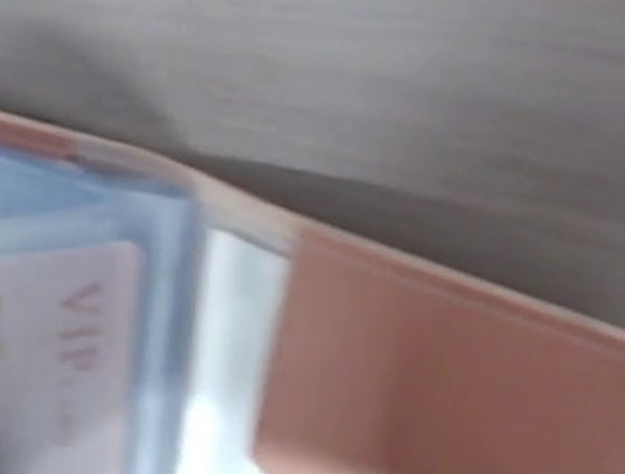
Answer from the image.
Q1. Compare the depth of pixel (181, 433) and pixel (400, 240). Which is farther? Tell me briefly.
A1. Between pixel (181, 433) and pixel (400, 240), the more distant from the lens is pixel (181, 433).

Q2. I'm trying to tell which is farther from the camera, pixel (27, 267) or pixel (231, 362). Tell me briefly.
A2. Of pixel (27, 267) and pixel (231, 362), the more remote from the camera is pixel (231, 362).

Q3. How far into the scene is pixel (328, 101), counting from the camera in mm? Tell me briefly.
A3. In this image, the depth of pixel (328, 101) is roughly 107mm.

